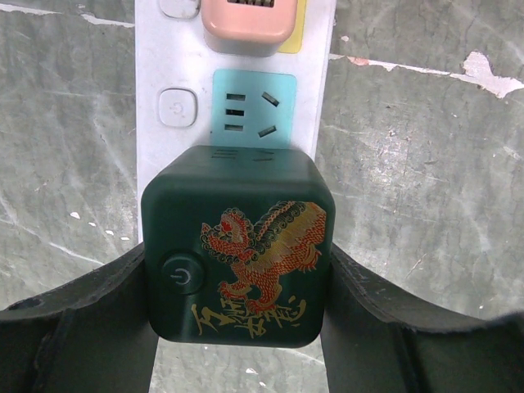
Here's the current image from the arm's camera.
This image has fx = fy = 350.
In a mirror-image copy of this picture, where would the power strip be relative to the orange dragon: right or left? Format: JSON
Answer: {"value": "right"}
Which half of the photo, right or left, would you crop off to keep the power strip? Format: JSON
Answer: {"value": "right"}
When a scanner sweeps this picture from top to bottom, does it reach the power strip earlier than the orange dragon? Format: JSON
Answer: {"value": "yes"}
